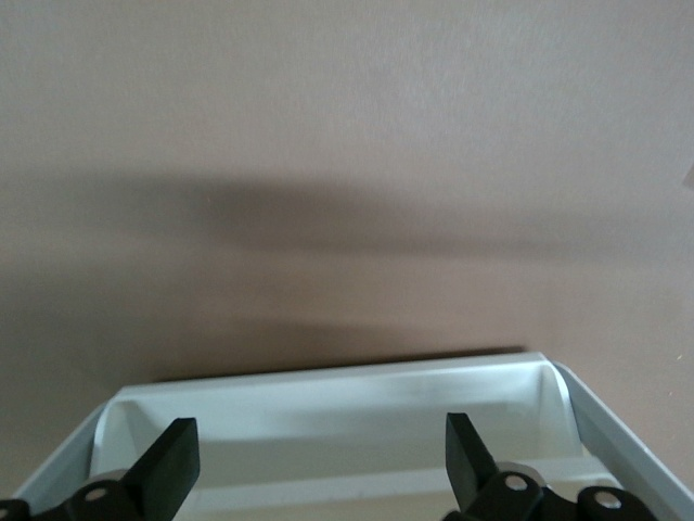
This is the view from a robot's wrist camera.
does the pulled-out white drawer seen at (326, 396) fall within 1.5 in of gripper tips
no
